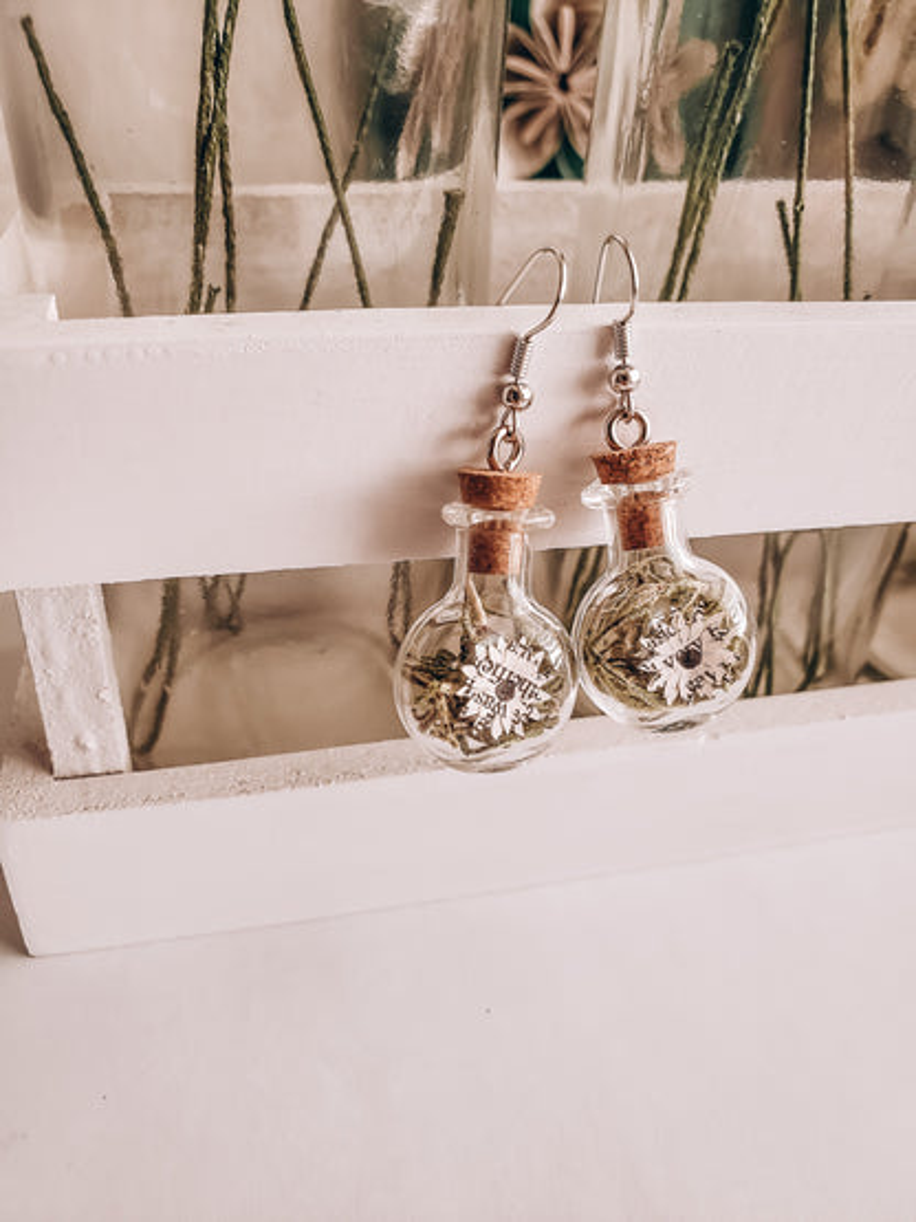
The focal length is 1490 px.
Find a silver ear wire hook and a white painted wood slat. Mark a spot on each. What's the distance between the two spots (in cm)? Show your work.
Silver ear wire hook: at (520, 368), depth ≈ 14.7 cm
White painted wood slat: at (75, 679), depth ≈ 16.0 cm
Difference in the image plane ≈ 5.7 cm
Depth difference = 16.0 - 14.7 = 1.3 cm
Straight-line distance = √(difference in the image plane² + depth difference²) = √(5.7² + 1.3²) = 5.8 cm
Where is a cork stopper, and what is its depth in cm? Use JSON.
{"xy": [496, 531], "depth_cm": 14.9}
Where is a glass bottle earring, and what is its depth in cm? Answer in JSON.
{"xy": [492, 608], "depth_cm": 15.2}
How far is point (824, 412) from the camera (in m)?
0.160
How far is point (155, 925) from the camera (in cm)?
17.5
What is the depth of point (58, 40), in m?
0.151
